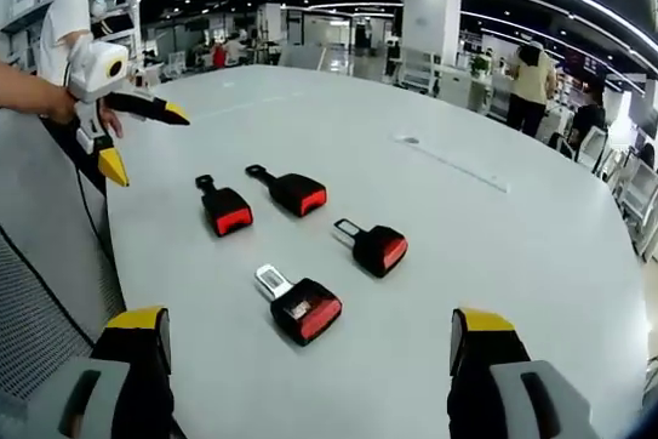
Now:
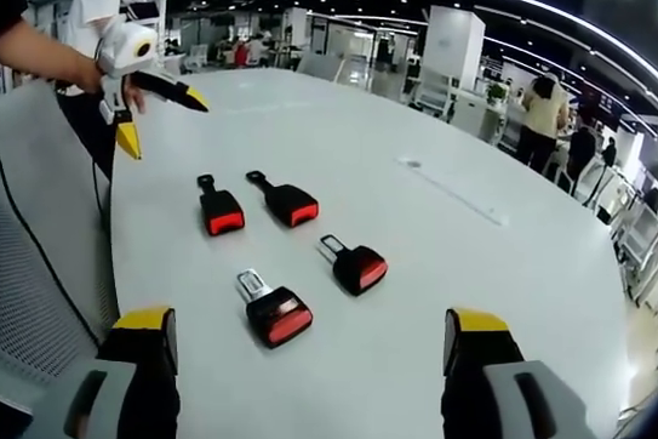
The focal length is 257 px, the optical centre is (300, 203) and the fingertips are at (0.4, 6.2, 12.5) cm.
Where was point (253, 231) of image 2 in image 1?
[263, 225]
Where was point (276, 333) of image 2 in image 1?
[307, 329]
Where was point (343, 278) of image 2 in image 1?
[365, 261]
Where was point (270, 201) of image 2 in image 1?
[275, 193]
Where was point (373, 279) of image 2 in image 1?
[396, 258]
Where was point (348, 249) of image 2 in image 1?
[364, 231]
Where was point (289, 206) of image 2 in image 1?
[296, 196]
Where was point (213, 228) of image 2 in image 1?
[221, 228]
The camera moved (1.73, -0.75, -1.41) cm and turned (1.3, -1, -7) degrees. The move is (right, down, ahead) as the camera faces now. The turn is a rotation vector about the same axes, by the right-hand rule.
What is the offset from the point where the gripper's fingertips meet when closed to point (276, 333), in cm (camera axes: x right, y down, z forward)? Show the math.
In image 1: (307, 329)
Lens distortion: too large to triangulate
Depth ≈ 20.8 cm
Right of the camera ≈ -2.2 cm
Down from the camera ≈ 11.7 cm
From the fingertips = (right, down, depth) − fingertips = (-2.2, 11.7, 20.8) − (0.4, 6.2, 12.5) = (-2.6, 5.5, 8.3) cm
Between the fingers? no
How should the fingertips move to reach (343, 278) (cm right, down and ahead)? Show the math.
In image 1: (365, 261)
Lens distortion: small
Corrected for the turn = (365, 261) rotated by (-1.3, 1, 7) degrees = (362, 275)
Disparity in x = 362 − 343 = 19 px
Pixels from centre = 362 − 300 = 62 px
Depth = (focal length × move right − pixels from centre × move ahead) ÷ disparity = (257 × 1.73 − 62 × (-1.41)) ÷ 19 = (444.61 − (-87.42)) ÷ 19 = 532.03 ÷ 19 = 28.0 cm
Right of the camera ≈ 4.8 cm
Down from the camera ≈ 8.5 cm
From the fingertips = (right, down, depth) − fingertips = (4.8, 8.5, 28.0) − (0.4, 6.2, 12.5) = (4.4, 2.3, 15.5) cm
Between the fingers? no
